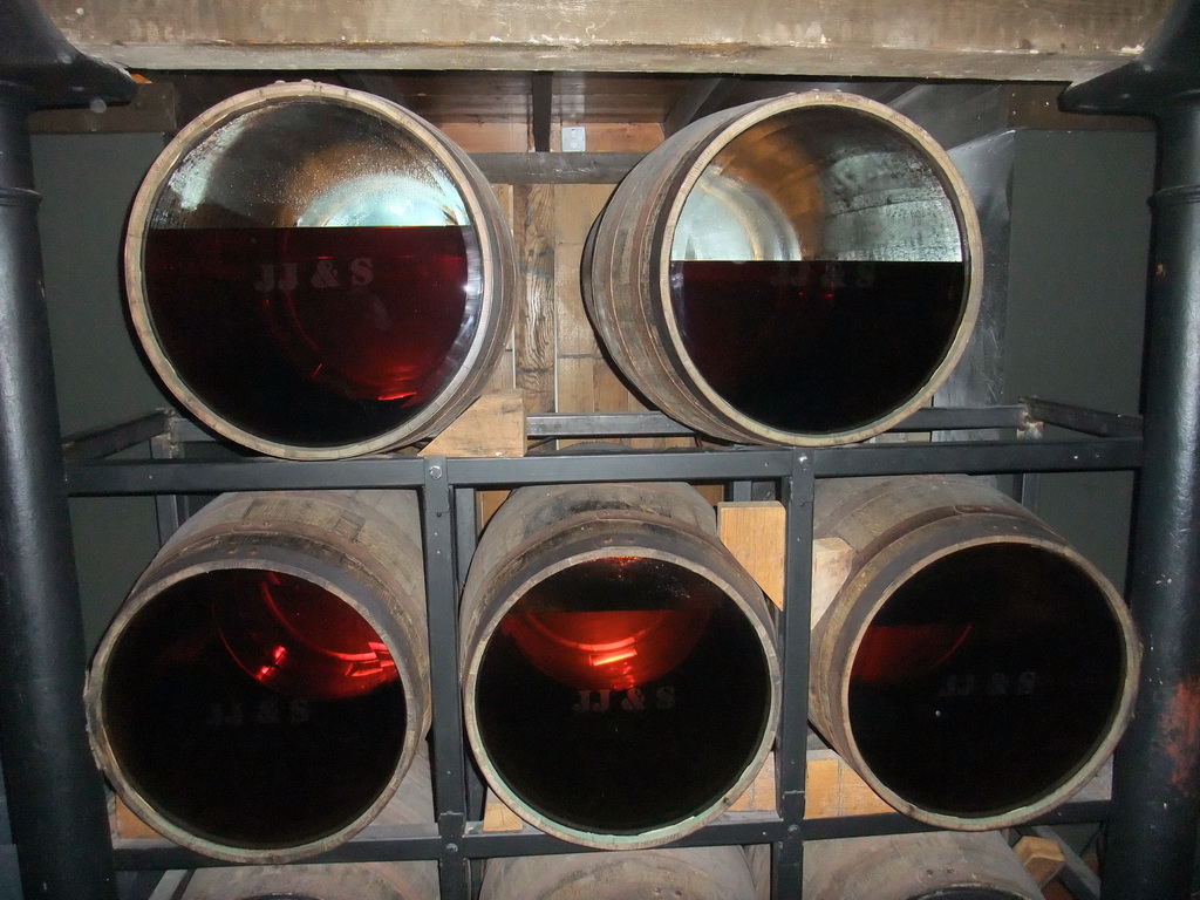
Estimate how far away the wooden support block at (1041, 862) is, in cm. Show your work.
Edge pixels: (1023, 836), (1054, 879)
Physical size ~ 16.9 cm
Size in the image = sqrt((1054 - 1023)**2 + (879 - 836)**2) = 53 px
Focal length ~ 690 px
Depth = focal length * physical size / size in the image = 690 * 16.9 / 53 = 220.0 cm
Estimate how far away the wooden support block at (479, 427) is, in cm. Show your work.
Edge pixels: (419, 451), (526, 451)
Physical size ~ 24.4 cm
Size in the image = 526 - 419 = 107 px
Depth = focal length * physical size / size in the image = 690 * 24.4 / 107 = 157.3 cm
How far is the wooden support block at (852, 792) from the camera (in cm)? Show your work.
Edge pixels: (804, 810), (894, 810)
Physical size ~ 22.8 cm
Size in the image = 894 - 804 = 90 px
Depth = focal length * physical size / size in the image = 690 * 22.8 / 90 = 174.8 cm
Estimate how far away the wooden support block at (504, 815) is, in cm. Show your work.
Edge pixels: (482, 825), (524, 824)
Physical size ~ 10.4 cm
Size in the image = sqrt((524 - 482)**2 + (825 - 824)**2) = 42 px
Depth = focal length * physical size / size in the image = 690 * 10.4 / 42 = 170.9 cm
